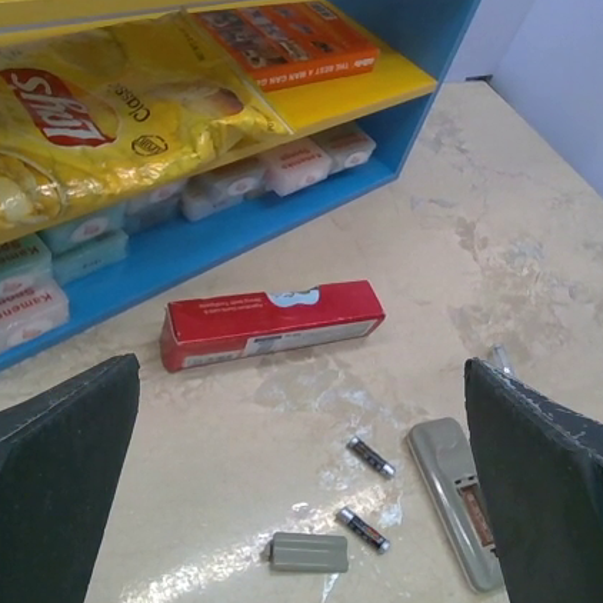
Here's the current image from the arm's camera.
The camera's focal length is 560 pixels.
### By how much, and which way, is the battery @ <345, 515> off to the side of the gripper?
0.02 m right.

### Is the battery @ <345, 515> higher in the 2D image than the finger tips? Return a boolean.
False.

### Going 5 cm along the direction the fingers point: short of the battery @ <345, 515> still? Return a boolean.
True

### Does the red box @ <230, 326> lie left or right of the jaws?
Left.

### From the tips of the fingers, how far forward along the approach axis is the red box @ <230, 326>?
0.18 m.

